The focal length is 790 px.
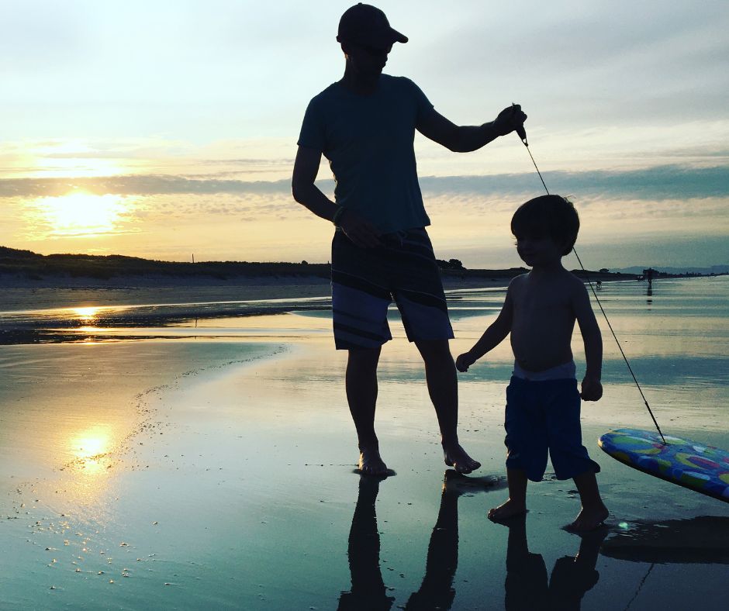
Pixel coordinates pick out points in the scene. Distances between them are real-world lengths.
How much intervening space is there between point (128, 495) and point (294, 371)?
360 centimetres

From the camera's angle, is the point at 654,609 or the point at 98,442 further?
the point at 98,442

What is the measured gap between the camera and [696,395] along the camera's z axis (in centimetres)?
526

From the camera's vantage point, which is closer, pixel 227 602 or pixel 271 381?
pixel 227 602

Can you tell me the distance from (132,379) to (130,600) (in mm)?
4253

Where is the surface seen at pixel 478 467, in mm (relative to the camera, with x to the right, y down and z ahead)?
(488, 694, 3408)

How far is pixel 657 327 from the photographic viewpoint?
11312 mm

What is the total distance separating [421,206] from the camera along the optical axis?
3.82 m

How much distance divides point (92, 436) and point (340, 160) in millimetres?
1931

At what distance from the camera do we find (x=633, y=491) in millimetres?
3098

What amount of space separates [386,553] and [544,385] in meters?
0.88

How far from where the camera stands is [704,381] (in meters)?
5.84

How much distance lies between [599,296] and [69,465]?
84.1ft

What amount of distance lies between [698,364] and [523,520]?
4.73m

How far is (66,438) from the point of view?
13.4 ft

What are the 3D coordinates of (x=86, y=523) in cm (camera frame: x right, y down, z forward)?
(-95, 74, 270)

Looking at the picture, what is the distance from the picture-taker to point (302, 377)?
6215mm

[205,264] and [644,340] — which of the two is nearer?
[644,340]

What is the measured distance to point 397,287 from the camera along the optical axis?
3684mm

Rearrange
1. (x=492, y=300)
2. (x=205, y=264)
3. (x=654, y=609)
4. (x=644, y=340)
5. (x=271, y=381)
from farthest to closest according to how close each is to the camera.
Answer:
1. (x=205, y=264)
2. (x=492, y=300)
3. (x=644, y=340)
4. (x=271, y=381)
5. (x=654, y=609)

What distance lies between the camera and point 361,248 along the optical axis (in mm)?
3646

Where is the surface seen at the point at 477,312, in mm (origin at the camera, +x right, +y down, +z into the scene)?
(2307, 135, 16234)

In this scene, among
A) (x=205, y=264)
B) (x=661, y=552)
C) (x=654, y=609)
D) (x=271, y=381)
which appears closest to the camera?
(x=654, y=609)
